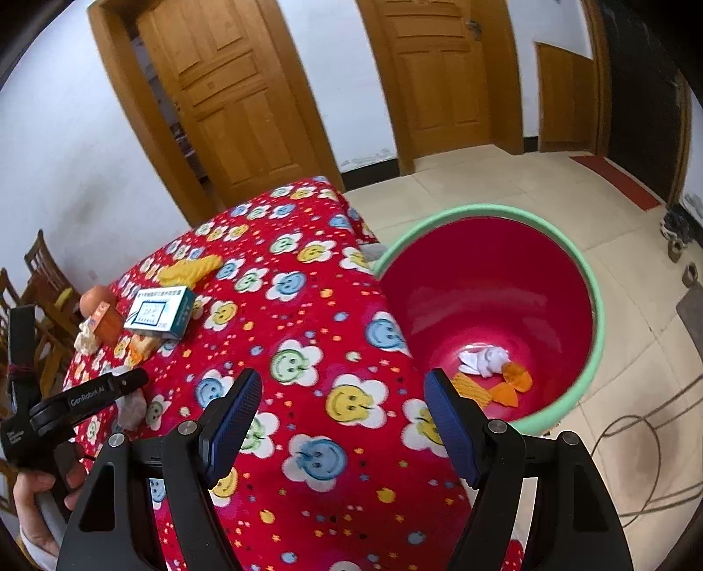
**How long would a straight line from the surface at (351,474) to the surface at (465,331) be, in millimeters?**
That's roughly 340 mm.

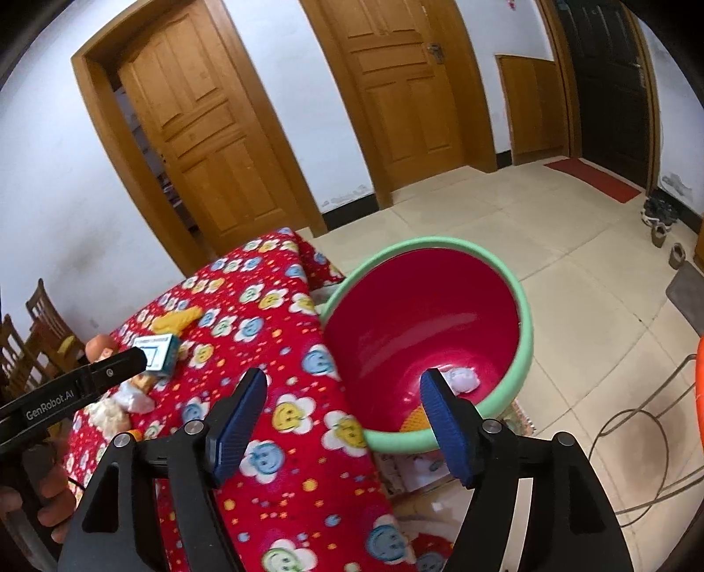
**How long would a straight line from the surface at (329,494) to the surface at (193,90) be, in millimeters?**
That's roughly 1928 mm.

